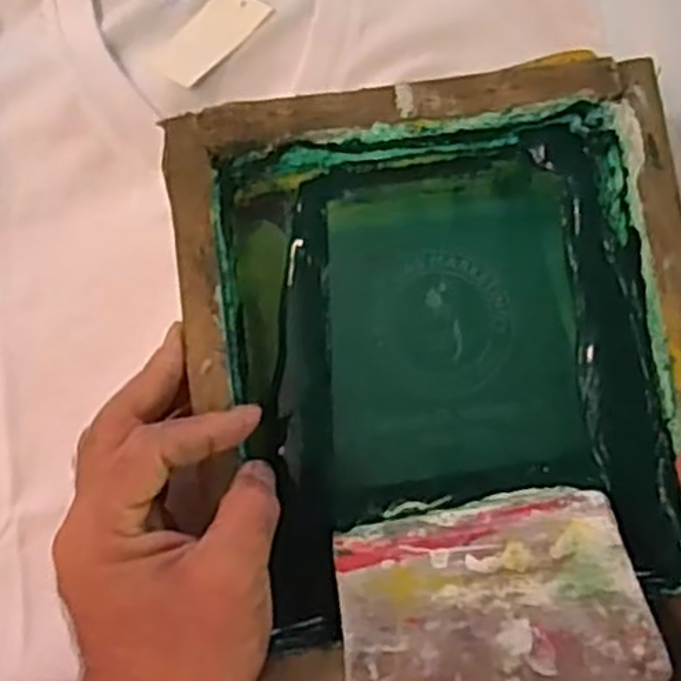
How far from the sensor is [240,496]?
38.7cm

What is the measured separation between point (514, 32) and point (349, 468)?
0.853 ft

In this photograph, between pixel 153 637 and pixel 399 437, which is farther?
pixel 399 437

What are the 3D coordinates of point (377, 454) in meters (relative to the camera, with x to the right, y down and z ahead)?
(0.018, 0.055, 0.439)

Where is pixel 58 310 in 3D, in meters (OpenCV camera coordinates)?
(-0.147, -0.016, 0.473)

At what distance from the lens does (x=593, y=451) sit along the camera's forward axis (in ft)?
1.418

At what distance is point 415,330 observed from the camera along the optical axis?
0.447 meters

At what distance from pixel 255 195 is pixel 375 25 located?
0.421ft

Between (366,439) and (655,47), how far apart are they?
273mm

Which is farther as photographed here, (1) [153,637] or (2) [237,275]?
(2) [237,275]

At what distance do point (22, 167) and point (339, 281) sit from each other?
0.602 ft

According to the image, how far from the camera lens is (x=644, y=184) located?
41.1cm

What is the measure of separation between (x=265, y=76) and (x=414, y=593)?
284mm

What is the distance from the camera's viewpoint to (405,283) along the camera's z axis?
0.449 metres

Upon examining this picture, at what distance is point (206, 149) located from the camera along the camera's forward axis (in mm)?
421

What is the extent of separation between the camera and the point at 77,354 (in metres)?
0.471

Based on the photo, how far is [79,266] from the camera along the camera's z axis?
1.560 feet

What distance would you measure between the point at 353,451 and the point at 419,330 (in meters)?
0.068

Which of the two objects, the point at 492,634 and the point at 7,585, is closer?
the point at 492,634

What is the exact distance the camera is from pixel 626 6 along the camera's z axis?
48.7 centimetres

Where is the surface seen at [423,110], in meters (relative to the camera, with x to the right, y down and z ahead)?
(0.040, -0.109, 0.414)
